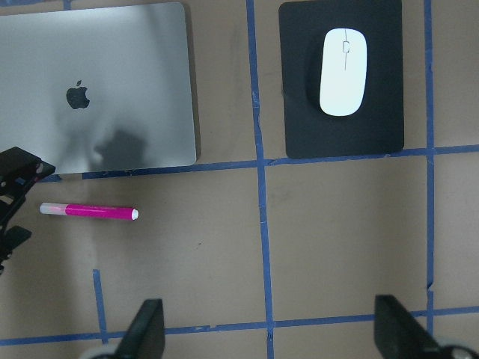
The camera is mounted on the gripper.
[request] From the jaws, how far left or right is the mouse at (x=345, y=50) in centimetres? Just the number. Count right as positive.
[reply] 11.8
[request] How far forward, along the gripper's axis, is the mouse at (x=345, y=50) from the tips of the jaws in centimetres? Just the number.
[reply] 30.5
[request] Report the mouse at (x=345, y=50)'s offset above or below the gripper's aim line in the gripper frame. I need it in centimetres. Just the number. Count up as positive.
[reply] 19.3
